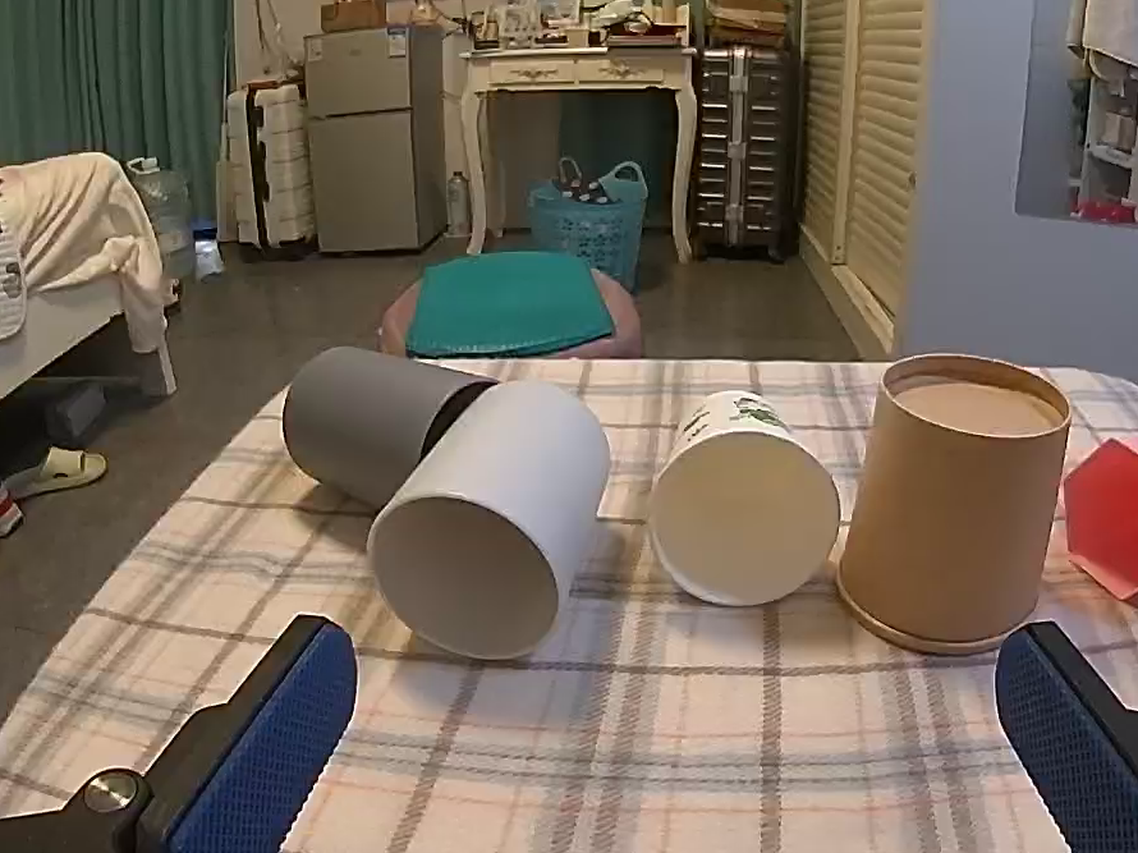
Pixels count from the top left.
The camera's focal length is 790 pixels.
Input: If you stood beside the camera facing the same way as the lens, which side is the brown paper cup @ x=946, y=540 on, right or left?
Output: Right.
Input: In a per-half count of items, which half's total, right or left, does the brown paper cup @ x=946, y=540 add to?
Output: Right.
Input: Swinging the camera left or right: which one points it more at the white printed paper cup @ x=740, y=517?
Output: Right.
Input: A person stands in front of the camera, facing it. Which of their hands, right or left, is nearer to the white printed paper cup @ x=740, y=517?
Output: Left.
